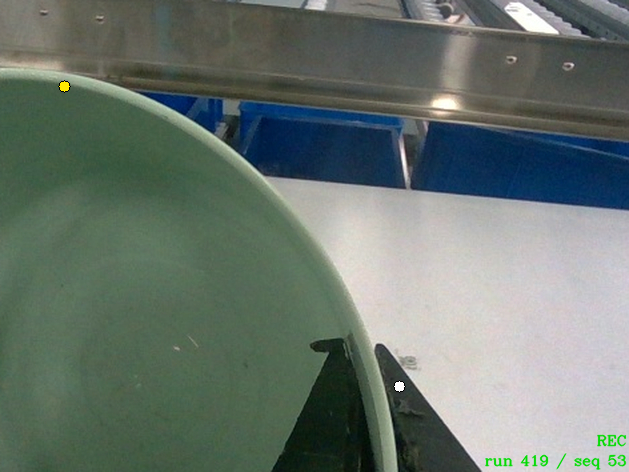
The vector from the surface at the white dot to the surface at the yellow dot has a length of 6.3 centimeters.
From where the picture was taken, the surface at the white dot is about 8.1 centimeters away.
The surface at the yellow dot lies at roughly 6.7 centimeters from the camera.
